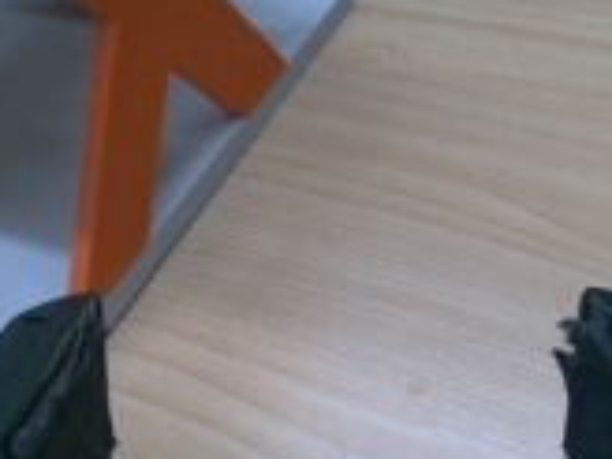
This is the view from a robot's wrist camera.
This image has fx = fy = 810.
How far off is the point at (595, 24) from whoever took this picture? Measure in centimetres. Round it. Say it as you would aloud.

Thirty-five centimetres.

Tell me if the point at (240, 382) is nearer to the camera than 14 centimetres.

No.

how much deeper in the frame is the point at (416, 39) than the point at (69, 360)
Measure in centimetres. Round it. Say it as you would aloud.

Twenty-seven centimetres.

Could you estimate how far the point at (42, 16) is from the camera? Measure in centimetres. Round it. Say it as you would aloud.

Thirty-nine centimetres.

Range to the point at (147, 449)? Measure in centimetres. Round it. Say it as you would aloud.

Twenty-three centimetres.

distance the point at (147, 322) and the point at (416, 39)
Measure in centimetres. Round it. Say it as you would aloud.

Eighteen centimetres.

